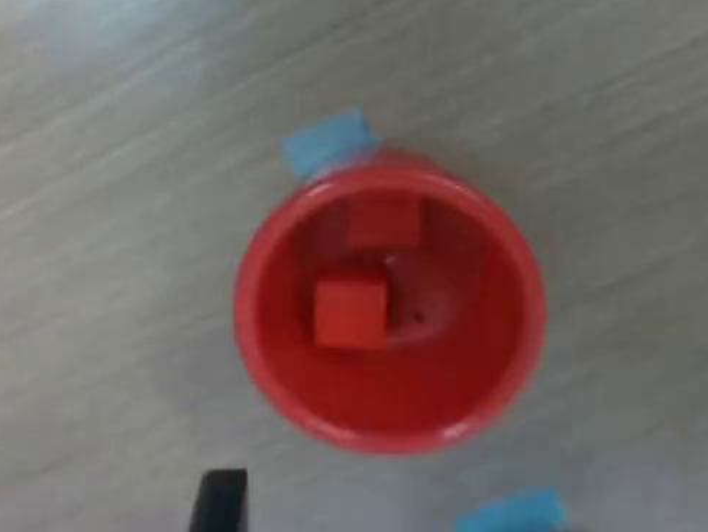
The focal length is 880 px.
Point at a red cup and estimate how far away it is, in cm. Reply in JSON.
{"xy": [390, 228], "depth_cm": 31.7}
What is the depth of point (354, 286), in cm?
31.2
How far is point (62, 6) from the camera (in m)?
0.319
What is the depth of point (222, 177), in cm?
33.4
